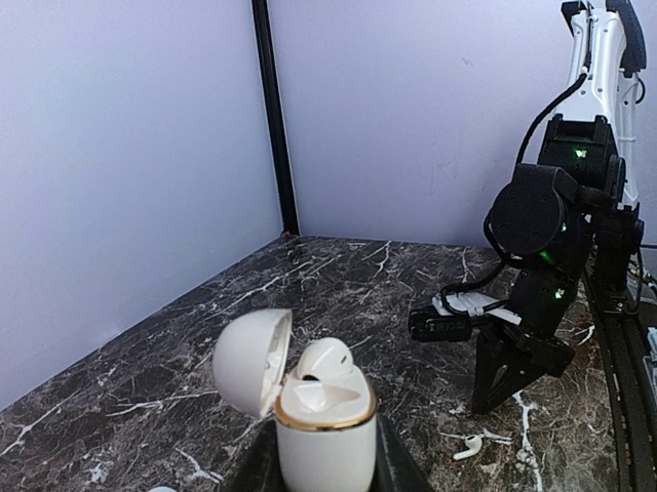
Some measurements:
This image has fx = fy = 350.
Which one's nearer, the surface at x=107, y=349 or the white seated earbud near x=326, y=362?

The white seated earbud near x=326, y=362

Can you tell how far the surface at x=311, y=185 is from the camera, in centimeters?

94.2 cm

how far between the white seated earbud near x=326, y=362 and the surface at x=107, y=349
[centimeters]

54.7 cm

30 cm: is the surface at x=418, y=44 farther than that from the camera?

Yes

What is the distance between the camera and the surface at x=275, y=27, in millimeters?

817 mm

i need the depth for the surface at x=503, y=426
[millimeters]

278 mm

